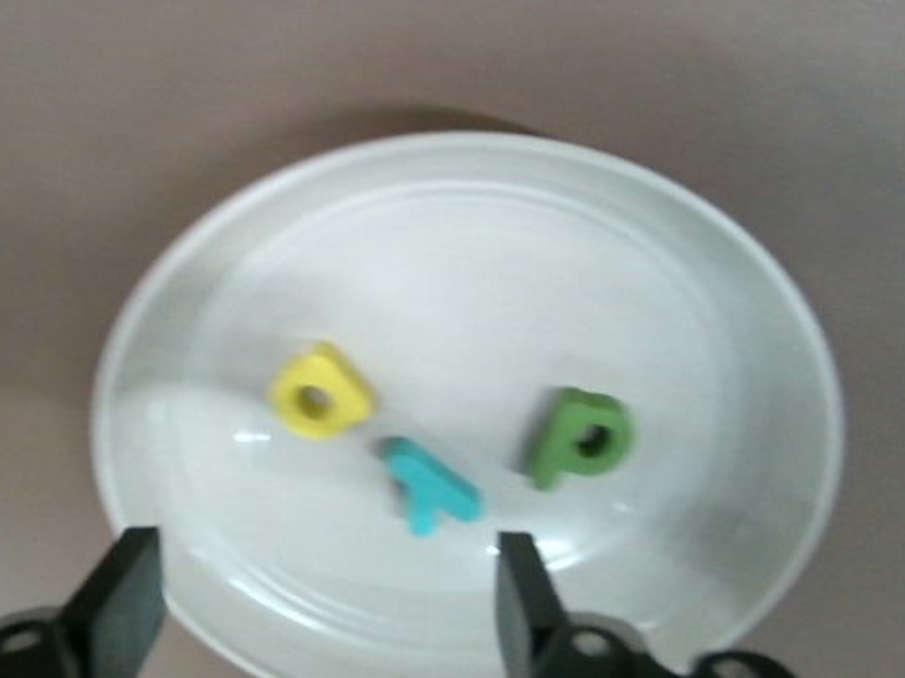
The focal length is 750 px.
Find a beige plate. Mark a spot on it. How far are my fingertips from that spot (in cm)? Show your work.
Where the fingertips would meet: pixel (334, 561), depth ≈ 16.4 cm
Beige plate: pixel (725, 310), depth ≈ 18.6 cm
Ahead = object depth - fingertip depth = 18.6 - 16.4 = 2.2 cm
Right of the fingertips ≈ 9.7 cm
Down from the fingertips ≈ -5.5 cm
Straight-line distance = √(ahead² + right² + down²) = √(2.2² + 9.7² + (-5.5)²) = 11.4 cm
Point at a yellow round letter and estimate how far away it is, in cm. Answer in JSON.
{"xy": [319, 396], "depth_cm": 21.6}
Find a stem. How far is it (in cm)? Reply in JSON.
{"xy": [581, 438], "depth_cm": 21.7}
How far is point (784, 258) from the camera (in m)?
0.196
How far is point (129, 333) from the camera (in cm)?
18.7
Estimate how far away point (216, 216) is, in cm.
17.0
